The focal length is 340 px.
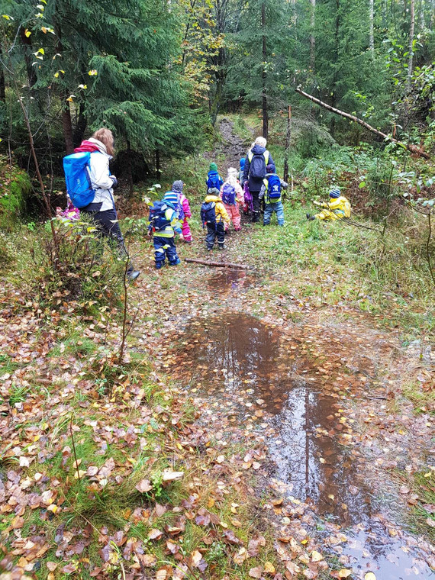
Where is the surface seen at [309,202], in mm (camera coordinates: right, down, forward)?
(3654, -3472, 13414)

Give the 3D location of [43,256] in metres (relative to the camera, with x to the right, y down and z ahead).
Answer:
(-2.78, -0.53, 5.38)

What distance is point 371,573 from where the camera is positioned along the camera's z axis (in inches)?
99.5

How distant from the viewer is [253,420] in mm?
4023

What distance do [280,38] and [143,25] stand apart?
9.38 m

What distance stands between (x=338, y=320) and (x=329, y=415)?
2.49 m

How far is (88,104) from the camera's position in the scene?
932 centimetres

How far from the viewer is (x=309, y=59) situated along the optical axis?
16578mm

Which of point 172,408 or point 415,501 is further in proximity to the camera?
point 172,408

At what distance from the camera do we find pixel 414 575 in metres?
2.50

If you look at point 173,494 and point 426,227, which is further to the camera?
point 426,227

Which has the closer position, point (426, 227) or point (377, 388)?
point (377, 388)

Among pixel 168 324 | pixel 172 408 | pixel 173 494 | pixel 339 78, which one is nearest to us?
pixel 173 494

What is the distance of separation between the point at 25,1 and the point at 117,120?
121 inches

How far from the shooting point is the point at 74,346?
14.7 ft

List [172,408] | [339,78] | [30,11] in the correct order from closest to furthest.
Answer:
[172,408], [30,11], [339,78]

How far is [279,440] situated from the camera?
3.74m

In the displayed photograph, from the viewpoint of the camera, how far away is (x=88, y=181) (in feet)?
19.0

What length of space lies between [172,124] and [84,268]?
6.81 m

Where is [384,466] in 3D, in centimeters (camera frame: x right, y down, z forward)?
(166, 176, 337)

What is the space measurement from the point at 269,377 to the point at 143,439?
6.81 feet

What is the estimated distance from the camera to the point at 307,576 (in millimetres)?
2506

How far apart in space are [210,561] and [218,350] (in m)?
3.08
